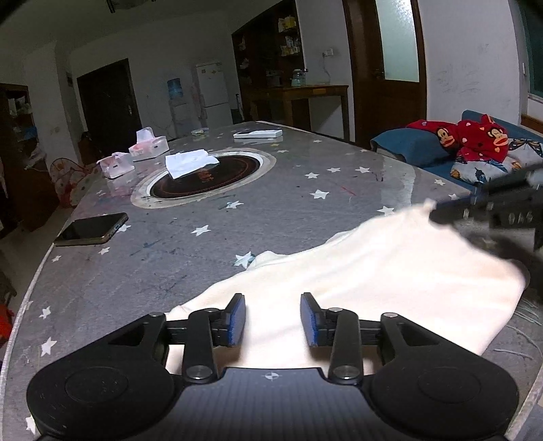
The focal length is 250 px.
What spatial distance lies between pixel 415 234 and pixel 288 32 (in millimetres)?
3638

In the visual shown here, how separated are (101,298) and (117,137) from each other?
15.645 ft

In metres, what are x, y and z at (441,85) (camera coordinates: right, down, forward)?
(1.236, -1.126, 1.291)

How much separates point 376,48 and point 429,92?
2.835 ft

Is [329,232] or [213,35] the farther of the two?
[213,35]

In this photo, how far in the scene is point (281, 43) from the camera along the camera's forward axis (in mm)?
2777

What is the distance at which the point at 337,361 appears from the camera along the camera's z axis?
65 mm

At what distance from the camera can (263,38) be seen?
3.081m

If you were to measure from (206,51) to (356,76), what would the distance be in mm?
3279

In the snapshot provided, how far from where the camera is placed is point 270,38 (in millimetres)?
2954

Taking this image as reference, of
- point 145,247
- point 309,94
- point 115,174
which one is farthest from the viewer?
point 309,94

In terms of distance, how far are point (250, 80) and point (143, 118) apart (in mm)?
2084

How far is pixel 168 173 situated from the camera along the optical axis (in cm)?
55.0

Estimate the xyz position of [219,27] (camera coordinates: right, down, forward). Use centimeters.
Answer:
(-102.5, -404.4, 347.2)

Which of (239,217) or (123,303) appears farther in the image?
(239,217)

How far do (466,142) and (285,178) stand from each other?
135.1cm

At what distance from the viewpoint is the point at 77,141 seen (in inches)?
116.29

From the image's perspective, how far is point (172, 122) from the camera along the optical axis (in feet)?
13.366

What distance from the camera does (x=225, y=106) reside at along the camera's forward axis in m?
4.056

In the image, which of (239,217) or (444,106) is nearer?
(239,217)

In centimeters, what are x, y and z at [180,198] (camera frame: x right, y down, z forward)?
(-15.9, -7.0, 40.8)

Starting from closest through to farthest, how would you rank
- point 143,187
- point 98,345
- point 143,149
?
1. point 98,345
2. point 143,187
3. point 143,149

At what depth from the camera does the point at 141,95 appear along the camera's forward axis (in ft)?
11.772
